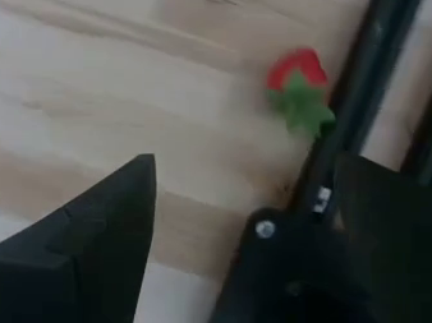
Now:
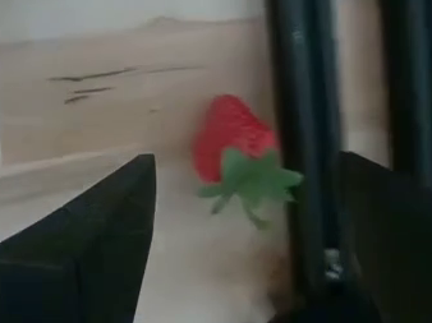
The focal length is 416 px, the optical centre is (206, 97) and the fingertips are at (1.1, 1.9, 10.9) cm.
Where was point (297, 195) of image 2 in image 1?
[323, 134]
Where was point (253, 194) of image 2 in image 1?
[295, 119]
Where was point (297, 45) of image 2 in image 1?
[374, 36]
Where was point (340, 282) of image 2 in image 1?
[321, 214]
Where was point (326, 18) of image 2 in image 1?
[404, 30]
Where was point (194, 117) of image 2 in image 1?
[281, 52]
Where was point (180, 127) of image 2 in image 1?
[270, 53]
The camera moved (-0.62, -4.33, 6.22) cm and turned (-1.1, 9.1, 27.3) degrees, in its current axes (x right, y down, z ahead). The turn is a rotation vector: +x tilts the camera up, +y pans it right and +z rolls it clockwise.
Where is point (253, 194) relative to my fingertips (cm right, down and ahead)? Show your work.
Match in image 1: (295, 119)
Lens distortion: small
With the camera's turn undone = (295, 119) rotated by (1.1, -9.1, -27.3) degrees = (228, 84)
Parallax in y = 84 - 194 = -110 px
Pixels from centre = 84 - 97 = -13 px
Depth = (focal length * move down - pixels from centre * move ahead) / parallax = (416 * (-4.33) - (-13) * 6.22) / (-110) = (-1801.28 - (-80.86)) / (-110) = -1720.42 / (-110) = 15.6 cm
Right of the camera = (x - centre x) * depth / focal length = (253 - 206) * 15.6 / 416 = 1.8 cm
Down from the camera = (y - centre y) * depth / focal length = (194 - 97) * 15.6 / 416 = 3.6 cm
Offset = (right, down, depth) - fingertips = (1.8, 3.6, 15.6) - (1.1, 1.9, 10.9) = (0.7, 1.7, 4.7) cm
Would the fingertips close on that exact spot? no
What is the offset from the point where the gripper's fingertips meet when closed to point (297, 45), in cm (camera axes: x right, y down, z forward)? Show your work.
Match in image 1: (374, 36)
Lens distortion: small
With the camera's turn undone = (374, 36) rotated by (1.1, -9.1, -27.3) degrees = (258, -22)
Parallax in y = -22 - 45 = -67 px
Pixels from centre = -22 - 97 = -119 px
Depth = (focal length * move down - pixels from centre * move ahead) / parallax = (416 * (-4.33) - (-119) * 6.22) / (-67) = (-1801.28 - (-740.18)) / (-67) = -1061.1 / (-67) = 15.8 cm
Right of the camera = (x - centre x) * depth / focal length = (297 - 206) * 15.8 / 416 = 3.5 cm
Down from the camera = (y - centre y) * depth / focal length = (45 - 97) * 15.8 / 416 = -2.0 cm
Offset = (right, down, depth) - fingertips = (3.5, -2.0, 15.8) - (1.1, 1.9, 10.9) = (2.4, -3.9, 4.9) cm
Would the fingertips close on that exact spot? no
